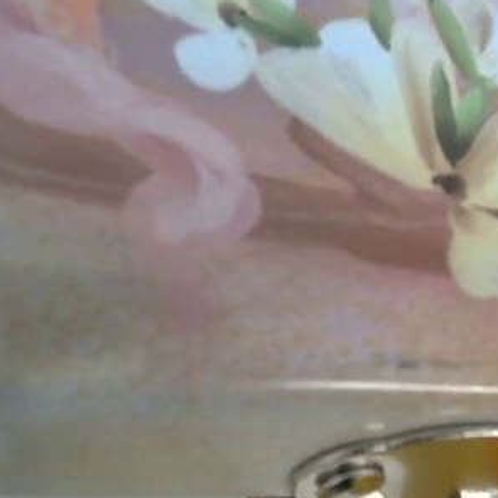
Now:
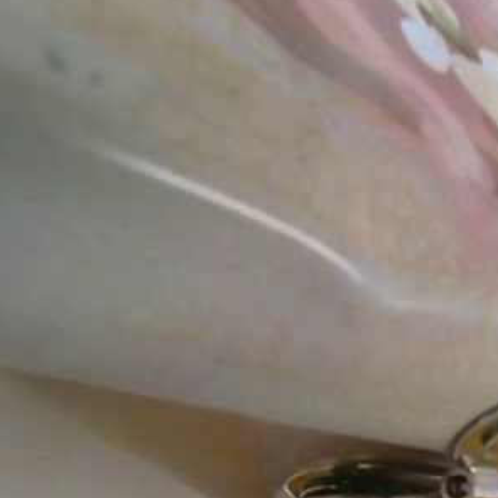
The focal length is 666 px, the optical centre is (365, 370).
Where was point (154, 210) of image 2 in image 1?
out of view
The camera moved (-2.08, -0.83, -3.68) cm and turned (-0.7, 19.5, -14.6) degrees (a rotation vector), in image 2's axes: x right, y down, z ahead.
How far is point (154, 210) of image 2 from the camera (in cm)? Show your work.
Match in image 1: out of view, so can't triangulate
Estimated depth ≈ 3.7 cm
